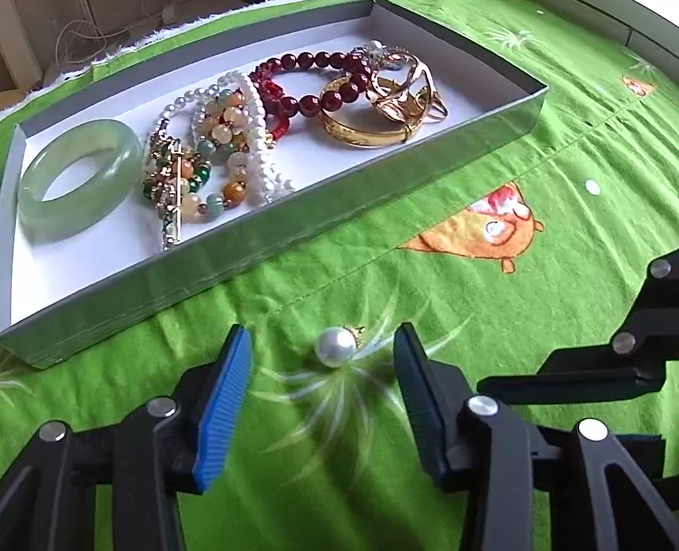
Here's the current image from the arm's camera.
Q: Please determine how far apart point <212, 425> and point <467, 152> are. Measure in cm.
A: 16.1
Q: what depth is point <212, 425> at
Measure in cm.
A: 7.9
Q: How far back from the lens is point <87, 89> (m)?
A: 0.187
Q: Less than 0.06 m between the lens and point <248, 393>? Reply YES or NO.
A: NO
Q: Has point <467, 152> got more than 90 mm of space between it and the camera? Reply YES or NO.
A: YES
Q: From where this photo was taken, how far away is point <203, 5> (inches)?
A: 28.0
